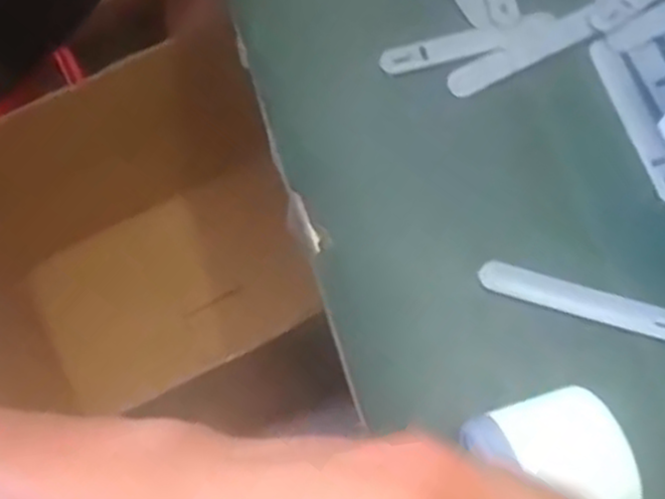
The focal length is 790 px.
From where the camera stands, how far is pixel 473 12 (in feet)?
1.355

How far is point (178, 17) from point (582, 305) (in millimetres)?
500

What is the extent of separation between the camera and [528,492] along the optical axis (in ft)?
0.706

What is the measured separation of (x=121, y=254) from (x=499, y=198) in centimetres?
57.5

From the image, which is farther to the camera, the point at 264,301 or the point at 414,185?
the point at 264,301

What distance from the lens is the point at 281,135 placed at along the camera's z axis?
395mm

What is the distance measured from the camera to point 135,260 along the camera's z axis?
2.876ft

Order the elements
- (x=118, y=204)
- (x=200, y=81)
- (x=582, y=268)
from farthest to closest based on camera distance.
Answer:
(x=118, y=204), (x=200, y=81), (x=582, y=268)

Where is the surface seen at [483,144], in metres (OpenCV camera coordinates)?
(0.075, -0.052, 0.392)

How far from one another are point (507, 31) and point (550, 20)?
0.023 meters

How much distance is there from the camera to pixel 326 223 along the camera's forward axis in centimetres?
38.3

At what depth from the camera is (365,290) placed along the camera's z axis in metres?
0.372

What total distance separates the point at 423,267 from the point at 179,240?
0.557 meters

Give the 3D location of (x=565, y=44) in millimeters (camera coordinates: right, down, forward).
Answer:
(120, -106, 406)

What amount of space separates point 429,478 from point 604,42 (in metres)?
0.280

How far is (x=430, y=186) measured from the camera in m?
0.389

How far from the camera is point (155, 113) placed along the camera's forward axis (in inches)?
29.13

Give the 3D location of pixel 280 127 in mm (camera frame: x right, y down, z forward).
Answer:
(-26, -61, 397)

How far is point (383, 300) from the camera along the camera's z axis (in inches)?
14.59

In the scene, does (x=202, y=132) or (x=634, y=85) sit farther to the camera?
(x=202, y=132)

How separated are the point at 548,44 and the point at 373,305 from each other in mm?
165

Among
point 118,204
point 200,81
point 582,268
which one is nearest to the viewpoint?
point 582,268
